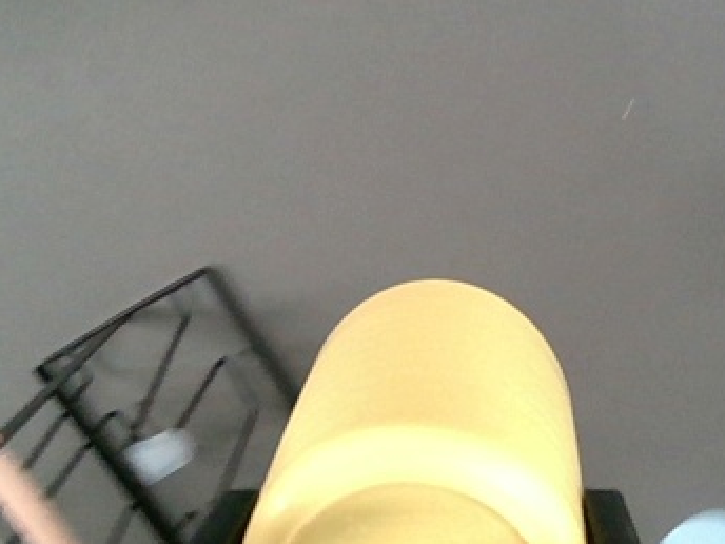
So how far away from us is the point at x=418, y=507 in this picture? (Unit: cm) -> 13.7 cm
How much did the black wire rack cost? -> I can't tell from a photo.
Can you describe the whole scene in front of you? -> A smooth yellow, rounded object, possibly a cup, is close to the camera at the bottom, between dark parts that look like my gripper. To its left is a black wire rack with a small whitish thing by its wires, on a plain grey surface. Part of a pinkish object shows at the lower left edge, and a bit of something pale blue shows in the lower right corner.
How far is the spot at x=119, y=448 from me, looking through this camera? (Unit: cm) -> 56.7 cm
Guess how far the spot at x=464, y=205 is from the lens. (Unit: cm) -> 50.3 cm
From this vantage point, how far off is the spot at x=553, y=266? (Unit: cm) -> 51.0 cm
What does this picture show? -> It shows a yellow rounded object up close, with a black wire rack beside it on a plain grey surface.
